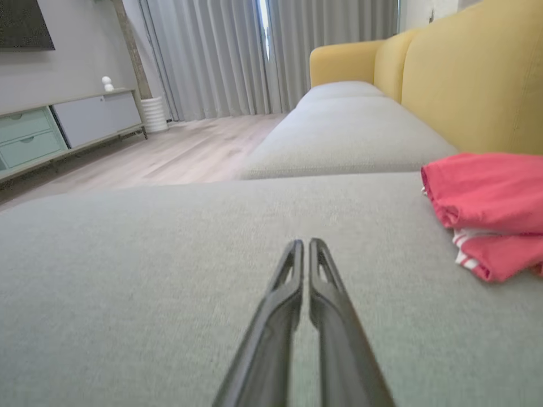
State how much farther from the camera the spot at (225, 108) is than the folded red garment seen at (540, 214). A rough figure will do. 12 feet.
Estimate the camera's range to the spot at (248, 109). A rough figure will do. 12 feet.
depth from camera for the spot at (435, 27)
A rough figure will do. 3 feet.
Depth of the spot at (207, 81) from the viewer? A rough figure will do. 12 feet.
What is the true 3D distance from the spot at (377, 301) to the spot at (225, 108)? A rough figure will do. 13 feet.
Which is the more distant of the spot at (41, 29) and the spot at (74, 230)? The spot at (41, 29).
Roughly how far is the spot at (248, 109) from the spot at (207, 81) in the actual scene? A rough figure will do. 2 feet.
